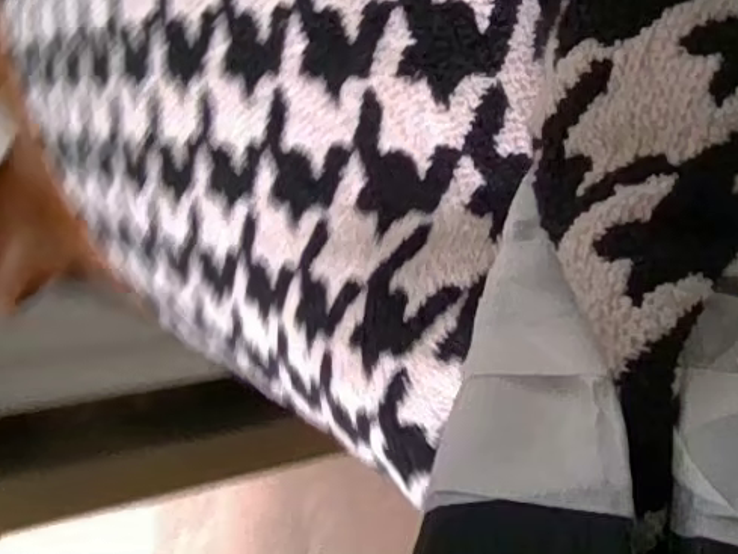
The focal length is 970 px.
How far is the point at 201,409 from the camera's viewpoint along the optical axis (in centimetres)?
87.2

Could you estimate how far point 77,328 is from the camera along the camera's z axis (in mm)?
658

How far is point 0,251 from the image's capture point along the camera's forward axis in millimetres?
377

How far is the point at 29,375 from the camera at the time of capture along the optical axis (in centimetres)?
64.3
